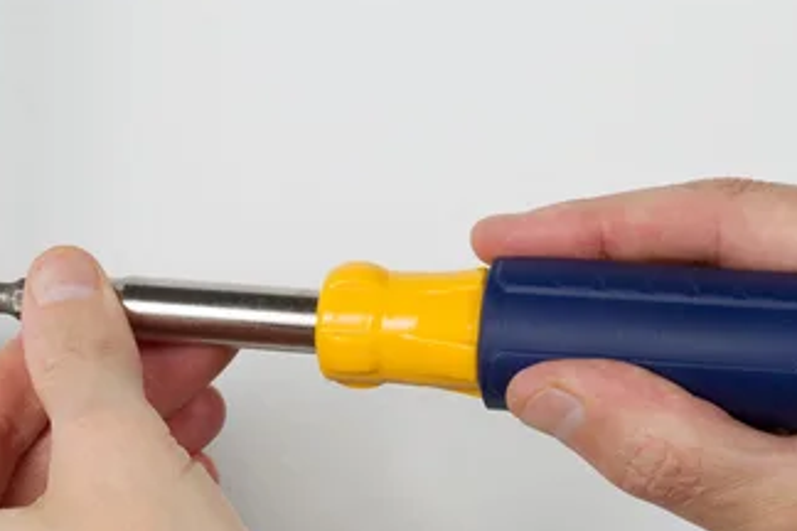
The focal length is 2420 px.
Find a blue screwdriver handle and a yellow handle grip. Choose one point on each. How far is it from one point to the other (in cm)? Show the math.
Blue screwdriver handle: at (680, 333), depth: about 49.7 cm
Yellow handle grip: at (399, 328), depth: about 51.7 cm
Offset in the image plane: about 5.6 cm
Depth offset = 51.7 - 49.7 = 2.0 cm
Straight-line distance = sqrt(offset in the image plane^2 + depth offset^2) = sqrt(5.6^2 + 2.0^2) = 5.9 cm
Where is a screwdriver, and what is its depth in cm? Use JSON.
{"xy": [520, 325], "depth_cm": 50.6}
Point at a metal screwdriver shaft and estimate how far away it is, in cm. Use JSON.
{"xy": [170, 308], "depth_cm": 54.5}
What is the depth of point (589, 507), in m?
0.64
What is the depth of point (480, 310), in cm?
51.0
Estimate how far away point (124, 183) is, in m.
0.65
